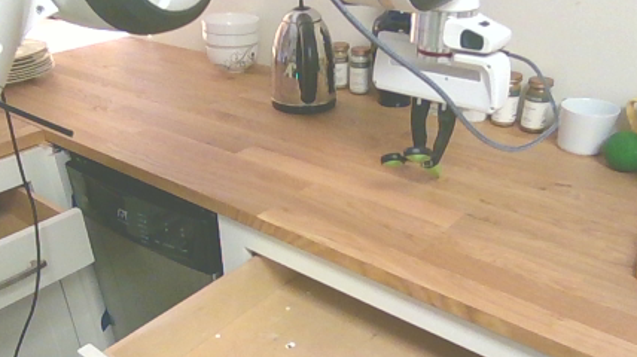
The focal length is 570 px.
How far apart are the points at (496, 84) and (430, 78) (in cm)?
9.6
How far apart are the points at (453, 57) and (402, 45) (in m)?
0.080
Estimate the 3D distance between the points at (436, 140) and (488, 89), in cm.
11.3
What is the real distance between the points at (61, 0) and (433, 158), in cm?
58.5
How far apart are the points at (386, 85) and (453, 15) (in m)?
0.151
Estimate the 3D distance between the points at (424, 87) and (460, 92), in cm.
5.5
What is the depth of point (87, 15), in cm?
39.2
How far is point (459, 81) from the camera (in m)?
0.764
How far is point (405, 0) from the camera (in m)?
0.651
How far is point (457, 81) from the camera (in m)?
0.765
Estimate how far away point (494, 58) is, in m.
0.716
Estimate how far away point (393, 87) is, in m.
0.836
